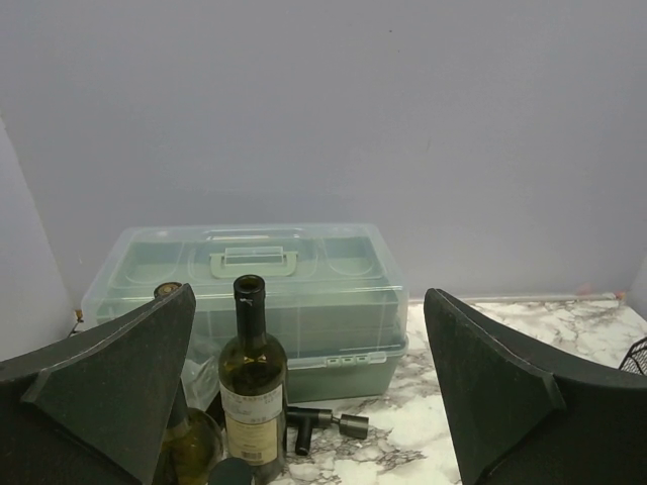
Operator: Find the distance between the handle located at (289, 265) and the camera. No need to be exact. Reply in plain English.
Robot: Looking through the camera, the handle located at (289, 265) is about 21 inches away.
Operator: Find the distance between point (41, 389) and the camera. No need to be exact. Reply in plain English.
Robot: Looking through the camera, point (41, 389) is about 3 inches away.
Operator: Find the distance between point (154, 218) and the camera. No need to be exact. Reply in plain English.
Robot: Looking through the camera, point (154, 218) is about 27 inches away.
